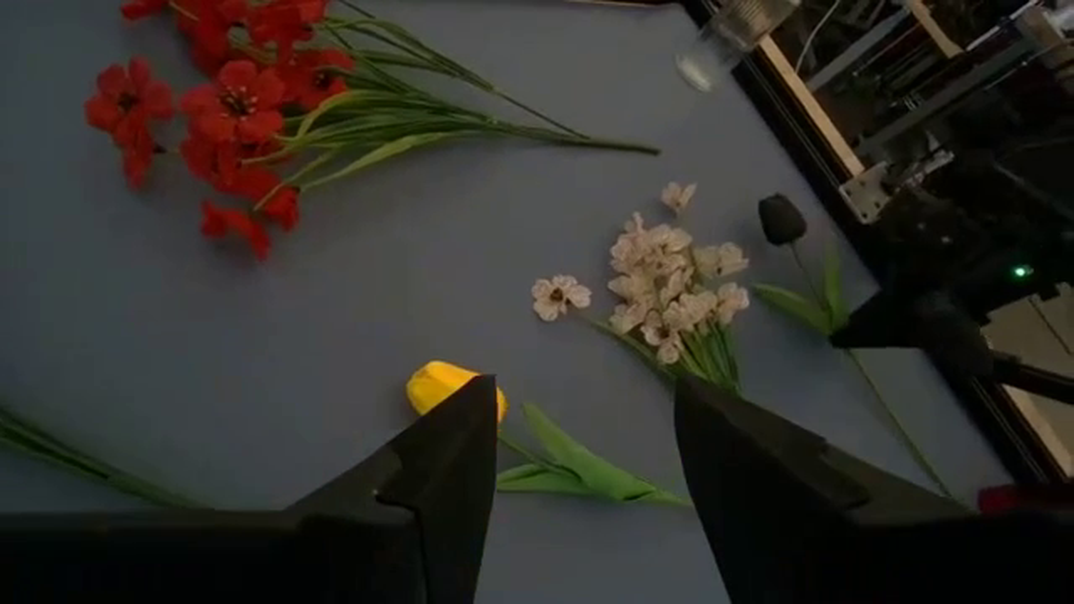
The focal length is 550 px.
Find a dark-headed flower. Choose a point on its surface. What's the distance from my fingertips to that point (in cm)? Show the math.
Where the fingertips would meet: at (590, 401), depth ≈ 11.0 cm
Dark-headed flower: at (781, 220), depth ≈ 46.3 cm
Ahead = object depth - fingertip depth = 46.3 - 11.0 = 35.3 cm
Right of the fingertips ≈ 19.6 cm
Down from the fingertips ≈ -9.3 cm
Distance = √(ahead² + right² + down²) = √(35.3² + 19.6² + (-9.3)²) = 41.4 cm
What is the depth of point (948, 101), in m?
2.39
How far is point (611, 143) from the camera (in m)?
0.43
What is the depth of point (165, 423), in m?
0.20
